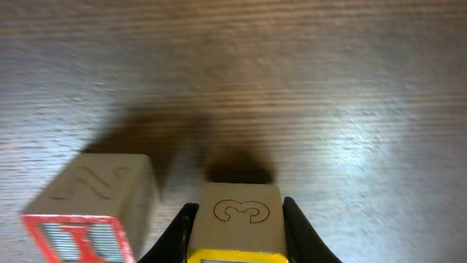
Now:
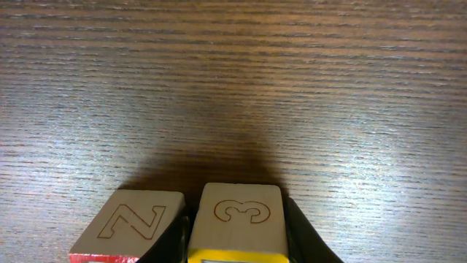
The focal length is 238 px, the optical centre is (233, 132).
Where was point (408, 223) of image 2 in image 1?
[370, 159]
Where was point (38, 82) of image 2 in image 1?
out of view
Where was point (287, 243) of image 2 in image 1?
on the gripper
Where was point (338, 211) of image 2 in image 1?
[296, 153]
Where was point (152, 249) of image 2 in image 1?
on the gripper
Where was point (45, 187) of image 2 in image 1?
out of view
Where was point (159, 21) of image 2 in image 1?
out of view
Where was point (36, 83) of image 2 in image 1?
out of view
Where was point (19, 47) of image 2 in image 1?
out of view
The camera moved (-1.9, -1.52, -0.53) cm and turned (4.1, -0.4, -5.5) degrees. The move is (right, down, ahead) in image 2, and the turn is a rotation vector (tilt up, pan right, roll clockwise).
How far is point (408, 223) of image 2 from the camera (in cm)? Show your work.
Same point in image 1: (370, 159)
Lens distortion: small
With the camera's turn undone = (370, 159) rotated by (-4.1, 0.4, 5.5) degrees = (370, 190)
Shift in x = 370 - 408 = -38 px
Pixels from centre = 370 - 233 = 137 px
Depth = (focal length * move right - pixels from centre * move ahead) / shift = (238 * (-1.9) - 137 * (-0.53)) / (-38) = (-452.2 - (-72.61)) / (-38) = -379.59 / (-38) = 10.0 cm
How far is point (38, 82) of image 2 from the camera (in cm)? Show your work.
Same point in image 1: out of view, so can't triangulate
Depth by eye: about 8.1 cm
